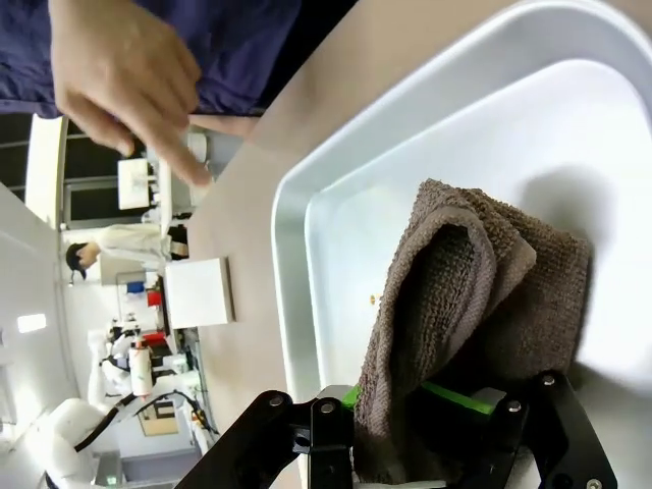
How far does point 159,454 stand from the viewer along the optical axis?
4.856 metres

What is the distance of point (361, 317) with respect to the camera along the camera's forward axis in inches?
9.78

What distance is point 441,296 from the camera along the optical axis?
3.93 inches

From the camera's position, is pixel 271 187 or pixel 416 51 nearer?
pixel 416 51

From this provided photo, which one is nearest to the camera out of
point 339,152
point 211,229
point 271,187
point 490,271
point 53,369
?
point 490,271

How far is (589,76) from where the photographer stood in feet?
0.322

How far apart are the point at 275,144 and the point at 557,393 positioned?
13.22 inches

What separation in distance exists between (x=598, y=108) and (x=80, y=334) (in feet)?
19.771

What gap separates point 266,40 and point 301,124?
0.114 m

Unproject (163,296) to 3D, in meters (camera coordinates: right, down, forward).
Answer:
(-0.940, 0.248, 2.080)

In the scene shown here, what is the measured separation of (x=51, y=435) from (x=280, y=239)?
0.906m

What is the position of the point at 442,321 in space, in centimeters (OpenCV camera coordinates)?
(3.5, 1.9, 10.1)

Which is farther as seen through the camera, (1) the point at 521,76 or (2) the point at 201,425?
(2) the point at 201,425

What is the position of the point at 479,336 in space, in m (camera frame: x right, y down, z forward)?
(0.057, 0.029, 0.124)

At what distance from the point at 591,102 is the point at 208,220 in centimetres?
68.3

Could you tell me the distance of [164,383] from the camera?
6.849 ft

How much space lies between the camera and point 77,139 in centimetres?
509.6

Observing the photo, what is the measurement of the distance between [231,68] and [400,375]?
0.365 m

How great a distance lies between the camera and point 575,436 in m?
0.072

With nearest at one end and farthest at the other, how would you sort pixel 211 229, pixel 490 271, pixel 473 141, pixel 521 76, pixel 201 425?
pixel 490 271, pixel 521 76, pixel 473 141, pixel 211 229, pixel 201 425

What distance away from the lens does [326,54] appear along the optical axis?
263 millimetres

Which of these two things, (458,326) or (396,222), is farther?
(396,222)

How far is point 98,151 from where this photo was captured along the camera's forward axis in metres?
5.276
